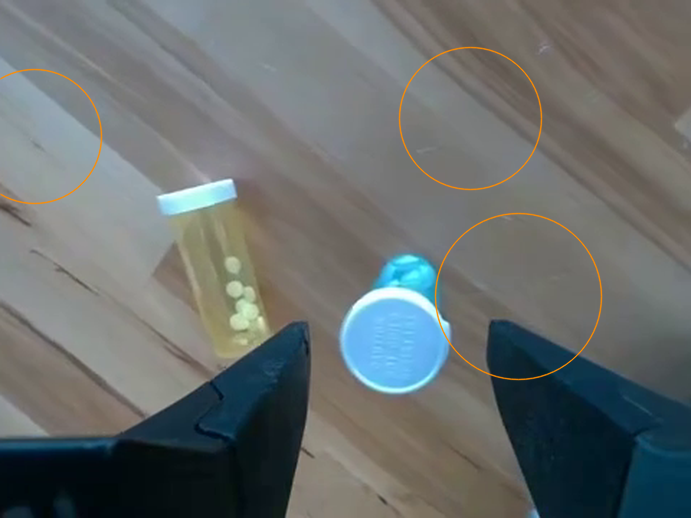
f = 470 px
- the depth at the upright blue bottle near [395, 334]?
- 0.109 m
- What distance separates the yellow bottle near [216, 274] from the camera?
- 0.186 m
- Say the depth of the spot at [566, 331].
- 0.175 m
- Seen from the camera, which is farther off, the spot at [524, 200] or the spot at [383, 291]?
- the spot at [524, 200]
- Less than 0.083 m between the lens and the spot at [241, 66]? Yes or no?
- no
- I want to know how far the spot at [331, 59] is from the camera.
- 0.168 m
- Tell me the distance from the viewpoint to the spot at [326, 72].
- 0.169 m
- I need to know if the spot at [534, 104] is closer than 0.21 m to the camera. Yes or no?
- yes
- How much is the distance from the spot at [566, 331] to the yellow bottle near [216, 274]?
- 0.137 m
